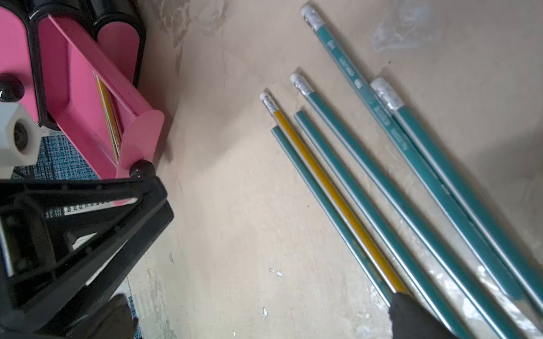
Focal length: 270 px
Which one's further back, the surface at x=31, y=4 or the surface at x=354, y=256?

The surface at x=31, y=4

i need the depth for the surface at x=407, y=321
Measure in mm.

Roughly 89 millimeters

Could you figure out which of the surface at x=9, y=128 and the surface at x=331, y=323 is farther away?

The surface at x=331, y=323

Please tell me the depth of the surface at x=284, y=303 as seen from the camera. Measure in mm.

Roughly 236 millimeters

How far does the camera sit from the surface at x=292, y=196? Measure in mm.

Roughly 208 millimeters

